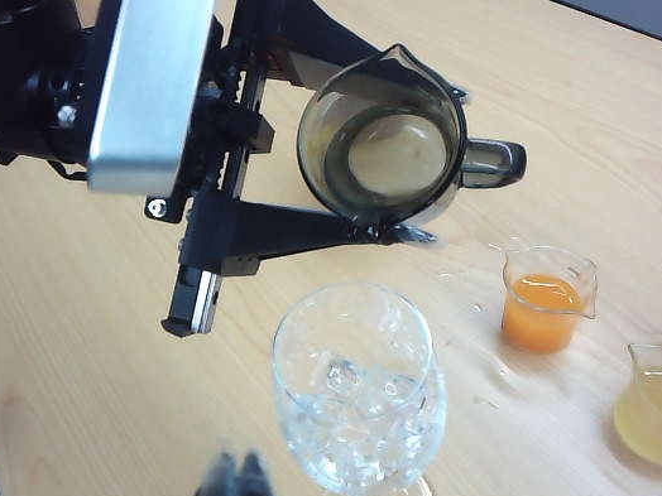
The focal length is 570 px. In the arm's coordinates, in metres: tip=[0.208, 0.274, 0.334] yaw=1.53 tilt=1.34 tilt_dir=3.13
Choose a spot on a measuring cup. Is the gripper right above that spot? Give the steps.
Measuring cup: at (653, 409)
Spot straight below the gripper: below the image
Offset right in the image ≈ 0.196 m
Offset up in the image ≈ 0.141 m
Image right, in the arm's axes = (cos(yaw), sin(yaw)) = (cos(1.53), sin(1.53)) = (0.041, 0.999)
Image up, in the arm's axes = (-sin(yaw), cos(yaw)) = (-0.999, 0.041)
Move = offset right × image right + offset up × image up = 0.196 × (0.041, 0.999) + 0.141 × (-0.999, 0.041) = (-0.133, 0.202) m
New position = tip + move = (0.208, 0.274) + (-0.133, 0.202) = (0.075, 0.476) m
Distance to move = √((-0.133)² + 0.202²) = 0.242 m
Lined up (within 0.02 m)? 0.242 ≥ 0.02, so no
